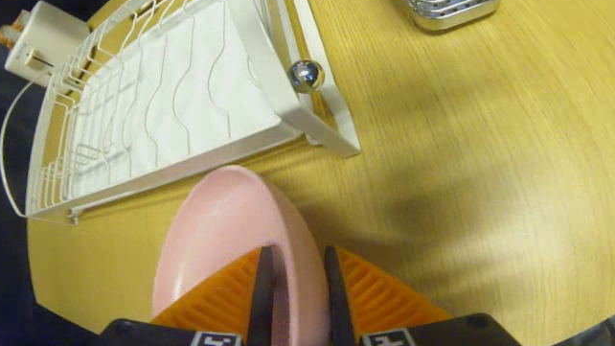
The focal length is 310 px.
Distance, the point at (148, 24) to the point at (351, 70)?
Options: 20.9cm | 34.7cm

34.7cm

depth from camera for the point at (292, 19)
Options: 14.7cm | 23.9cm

23.9cm

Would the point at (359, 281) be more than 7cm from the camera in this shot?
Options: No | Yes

Yes

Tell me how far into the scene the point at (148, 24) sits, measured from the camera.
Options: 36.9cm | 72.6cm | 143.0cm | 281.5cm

36.9cm

